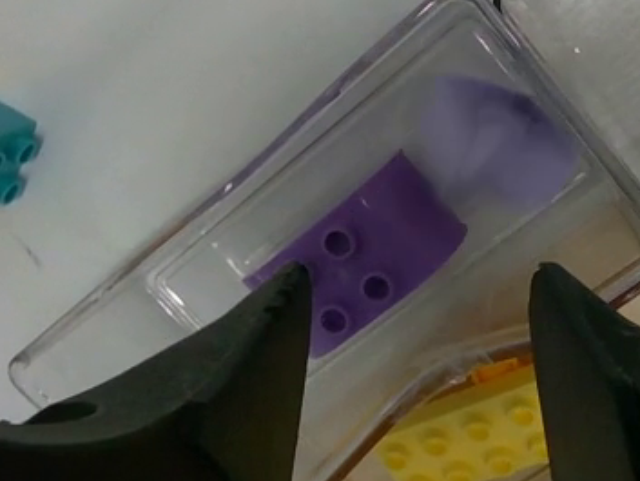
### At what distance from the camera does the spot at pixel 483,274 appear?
9.2 inches

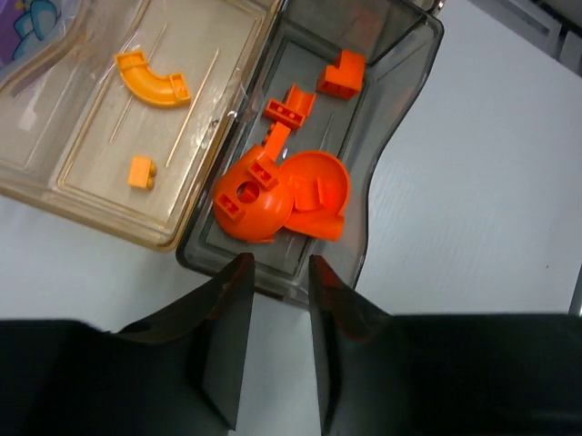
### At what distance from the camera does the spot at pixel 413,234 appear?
9.6 inches

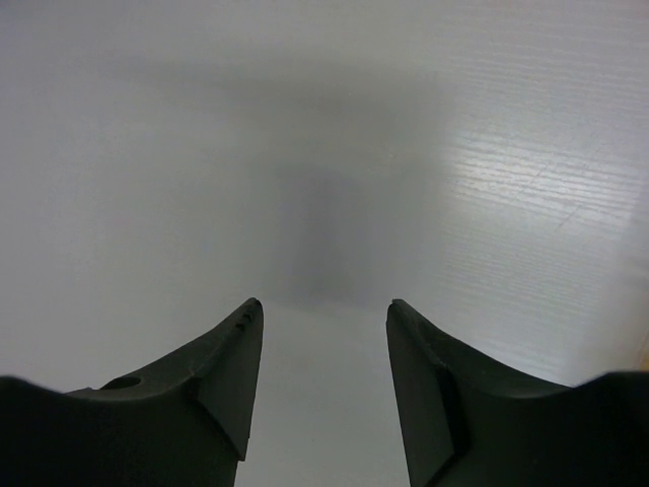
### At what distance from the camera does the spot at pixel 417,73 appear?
8.7 inches

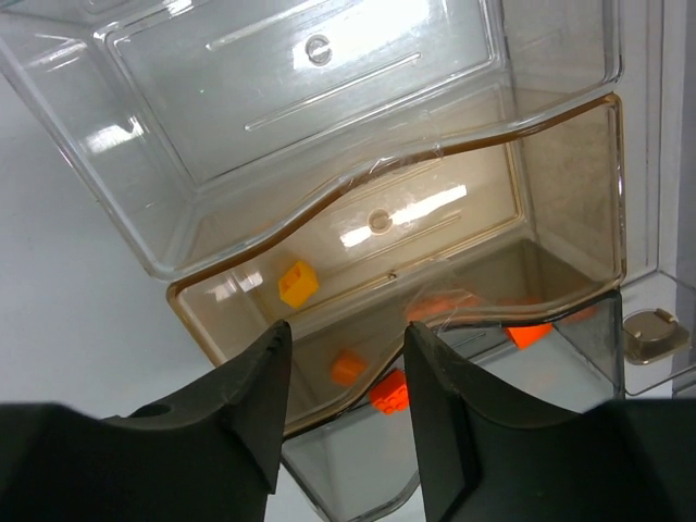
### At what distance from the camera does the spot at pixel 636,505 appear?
1.4 inches

